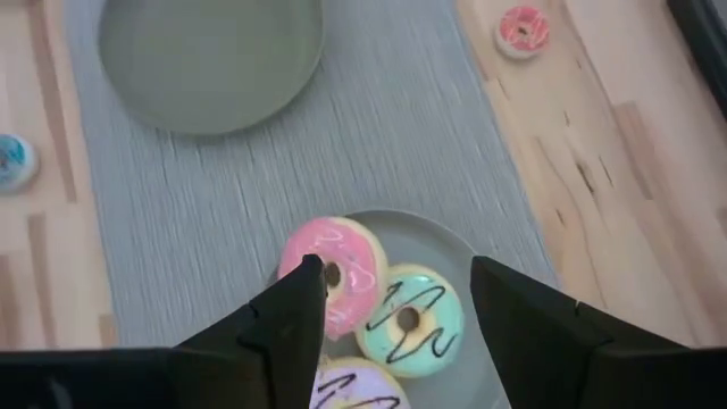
to point at the grey-green plate at (x=210, y=60) how must the gripper move in left right and up down
Report lengths in cm.
Correction is 15.0 centimeters to the left and 6.3 centimeters up.
Which way is the pink donut at (x=332, y=238) from the fingertips, left or right, and how far in cm?
Looks like 3.3 centimeters to the left.
Approach-axis distance from fingertips to the pink donut at (x=332, y=238), please. Report lengths in cm.
Estimated 13.6 centimeters.
Camera distance of the grey-green plate at (x=210, y=60) in cm?
33.0 centimeters, roughly.
